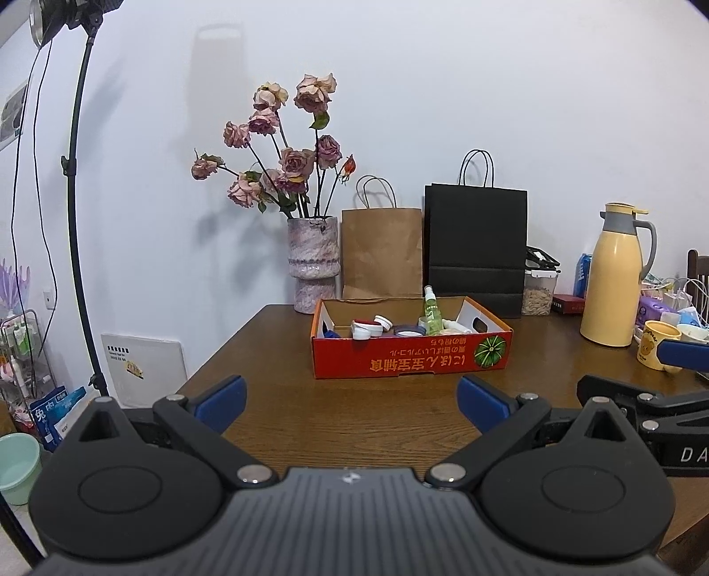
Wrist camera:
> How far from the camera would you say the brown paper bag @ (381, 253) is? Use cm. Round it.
83 cm
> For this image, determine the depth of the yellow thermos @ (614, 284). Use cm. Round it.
55 cm
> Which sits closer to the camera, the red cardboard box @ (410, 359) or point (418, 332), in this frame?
the red cardboard box @ (410, 359)
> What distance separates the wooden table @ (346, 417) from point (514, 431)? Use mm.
362 mm
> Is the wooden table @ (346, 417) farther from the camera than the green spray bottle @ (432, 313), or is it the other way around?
the green spray bottle
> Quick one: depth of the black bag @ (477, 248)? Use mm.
760 mm
